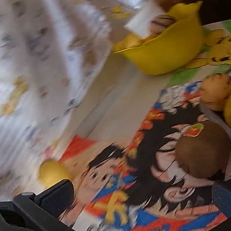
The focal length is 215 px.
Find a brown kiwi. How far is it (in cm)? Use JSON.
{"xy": [202, 153], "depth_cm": 20.1}
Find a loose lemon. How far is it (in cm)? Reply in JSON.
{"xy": [52, 173], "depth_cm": 34.0}
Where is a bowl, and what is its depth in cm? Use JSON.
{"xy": [166, 47], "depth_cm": 37.8}
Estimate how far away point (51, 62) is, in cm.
38.4
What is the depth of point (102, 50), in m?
0.458
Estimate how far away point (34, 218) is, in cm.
6.6
